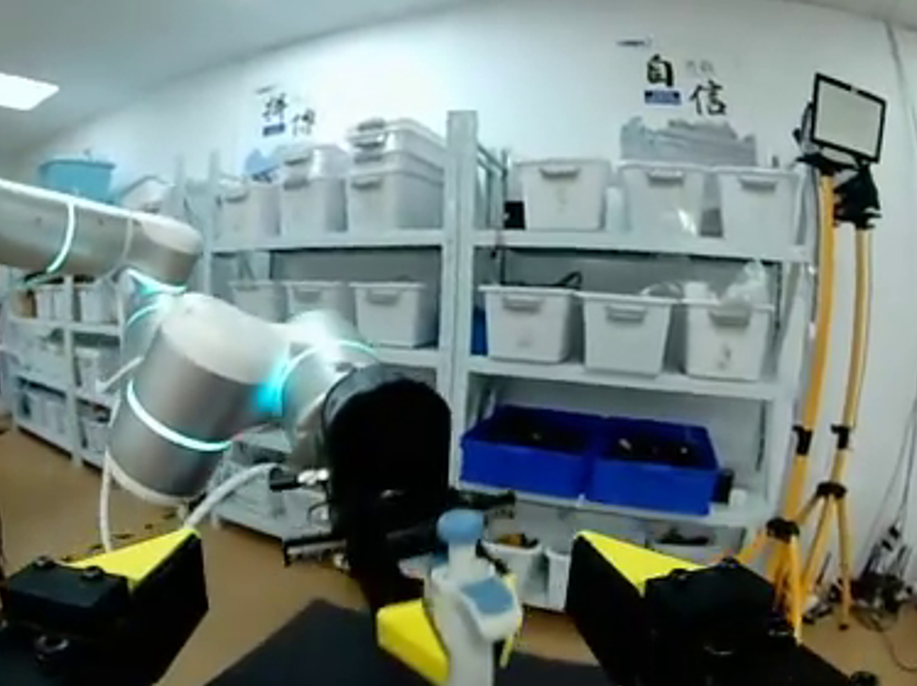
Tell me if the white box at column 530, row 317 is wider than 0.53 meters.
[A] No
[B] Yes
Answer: A
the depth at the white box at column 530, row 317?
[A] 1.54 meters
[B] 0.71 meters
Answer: A
